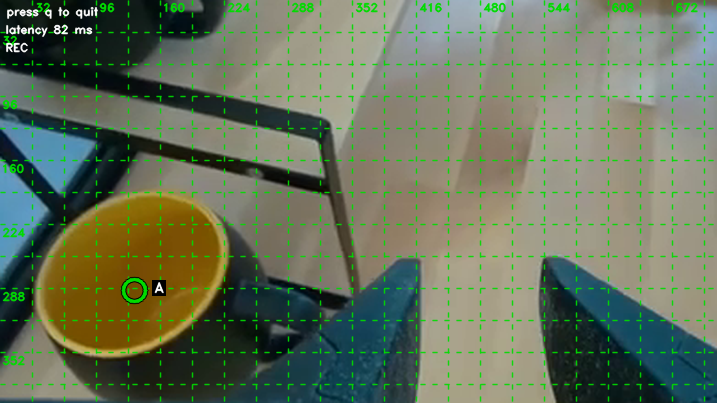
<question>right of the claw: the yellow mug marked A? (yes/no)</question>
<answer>no</answer>
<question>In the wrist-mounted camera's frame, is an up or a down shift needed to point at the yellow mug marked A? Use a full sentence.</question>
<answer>In the wrist camera frame, the gripper points at the yellow mug marked A by going down.</answer>
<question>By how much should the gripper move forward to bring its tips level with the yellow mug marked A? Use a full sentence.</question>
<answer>The forward distance from the fingertips along the tool axis to the yellow mug marked A is 18.2 centimeters.</answer>
